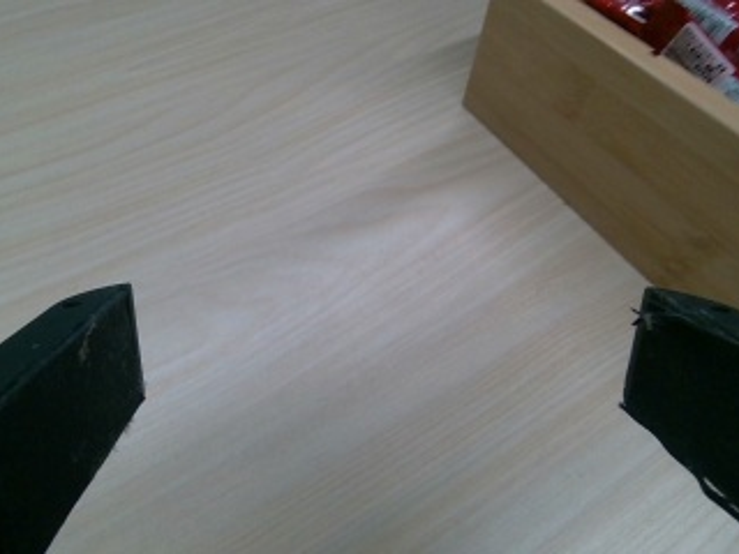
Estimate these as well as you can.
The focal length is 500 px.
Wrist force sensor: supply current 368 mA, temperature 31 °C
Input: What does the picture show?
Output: Two dark gripper fingers are open over a pale wood-grain surface, with a wooden box holding shiny red packaging at the upper right.
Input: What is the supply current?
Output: The supply current is 368 mA.
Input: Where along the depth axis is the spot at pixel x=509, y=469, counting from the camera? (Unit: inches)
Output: 7.1
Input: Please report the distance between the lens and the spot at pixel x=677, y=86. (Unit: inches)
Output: 7.4
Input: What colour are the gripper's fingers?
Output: The gripper's fingers are black.
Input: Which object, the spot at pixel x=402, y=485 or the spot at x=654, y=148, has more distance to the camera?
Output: spot at x=654, y=148
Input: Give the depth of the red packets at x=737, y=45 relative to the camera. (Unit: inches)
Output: 7.8
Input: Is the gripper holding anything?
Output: No, it's empty.
